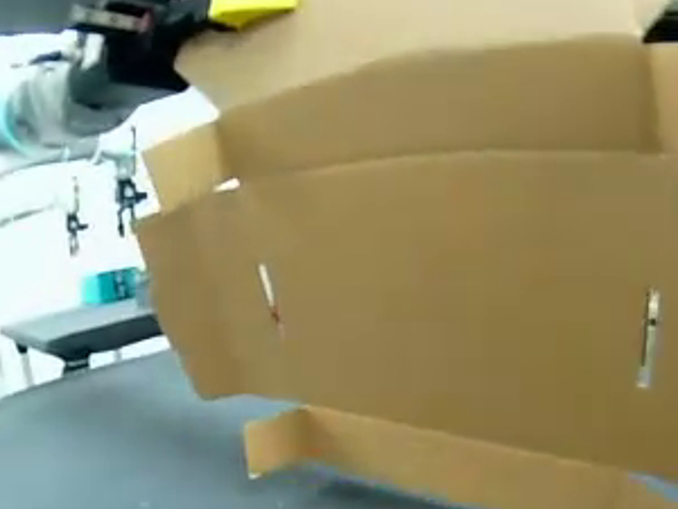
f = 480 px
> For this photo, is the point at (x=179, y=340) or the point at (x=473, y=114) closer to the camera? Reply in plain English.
The closer one is the point at (x=473, y=114).
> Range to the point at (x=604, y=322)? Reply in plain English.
Approximately 15.4 centimetres.
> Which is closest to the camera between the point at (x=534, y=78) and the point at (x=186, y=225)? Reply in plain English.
The point at (x=534, y=78), I think.
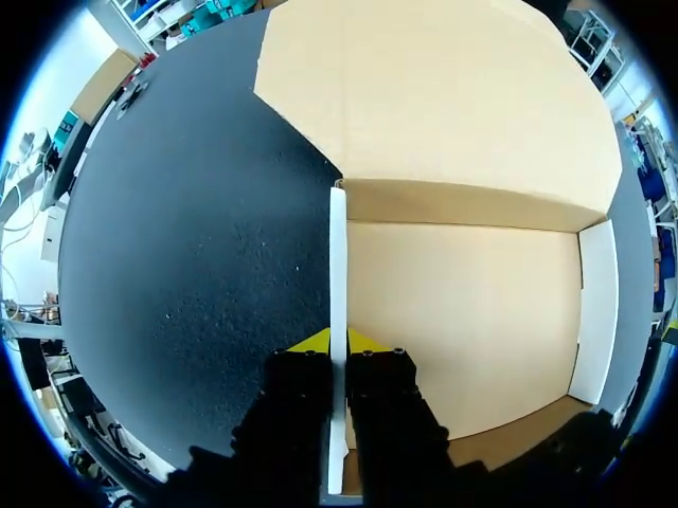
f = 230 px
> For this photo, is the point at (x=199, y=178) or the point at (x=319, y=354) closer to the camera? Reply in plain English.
The closer one is the point at (x=319, y=354).
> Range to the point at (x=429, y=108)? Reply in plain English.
Approximately 6.0 centimetres.
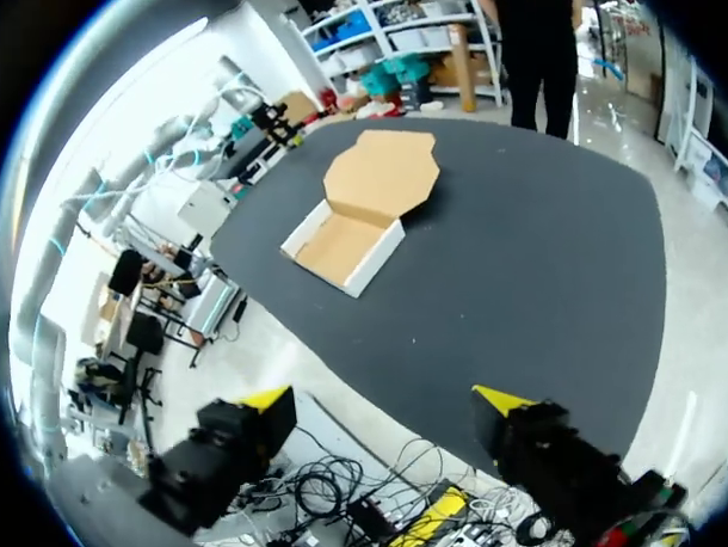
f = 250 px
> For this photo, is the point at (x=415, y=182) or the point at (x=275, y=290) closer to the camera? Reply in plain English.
The closer one is the point at (x=415, y=182).
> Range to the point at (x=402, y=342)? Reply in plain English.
Approximately 33.5 centimetres.
